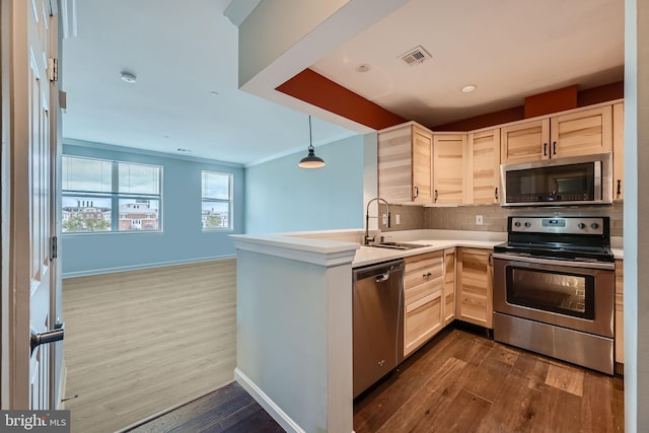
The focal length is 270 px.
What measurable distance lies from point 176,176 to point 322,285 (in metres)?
6.01

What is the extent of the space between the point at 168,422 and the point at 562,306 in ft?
9.92

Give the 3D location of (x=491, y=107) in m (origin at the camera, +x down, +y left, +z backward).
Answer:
(-1.28, -1.97, -3.13)

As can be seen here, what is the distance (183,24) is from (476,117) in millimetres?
3312

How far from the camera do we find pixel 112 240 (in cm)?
527

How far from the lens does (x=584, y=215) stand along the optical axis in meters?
2.54

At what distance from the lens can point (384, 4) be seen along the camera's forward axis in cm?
124

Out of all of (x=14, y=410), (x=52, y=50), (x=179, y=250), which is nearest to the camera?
(x=14, y=410)

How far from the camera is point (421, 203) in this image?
303cm

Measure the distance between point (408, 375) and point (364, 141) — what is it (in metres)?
2.46

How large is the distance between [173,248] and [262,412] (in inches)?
211

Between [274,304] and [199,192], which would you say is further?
[199,192]

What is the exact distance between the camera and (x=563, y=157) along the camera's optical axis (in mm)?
2469

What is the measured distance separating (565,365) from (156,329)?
12.4ft

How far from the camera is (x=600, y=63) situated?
2.20 metres

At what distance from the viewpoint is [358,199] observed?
14.8 feet

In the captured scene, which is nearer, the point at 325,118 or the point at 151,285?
the point at 325,118

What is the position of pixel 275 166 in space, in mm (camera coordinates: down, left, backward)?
(-1181, 1169, -6312)

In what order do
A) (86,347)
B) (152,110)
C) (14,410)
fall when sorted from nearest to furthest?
(14,410)
(86,347)
(152,110)

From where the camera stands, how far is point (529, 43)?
197 centimetres

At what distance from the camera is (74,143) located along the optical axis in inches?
193

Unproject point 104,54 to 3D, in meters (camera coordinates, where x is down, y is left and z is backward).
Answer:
(-1.39, 1.88, -2.27)
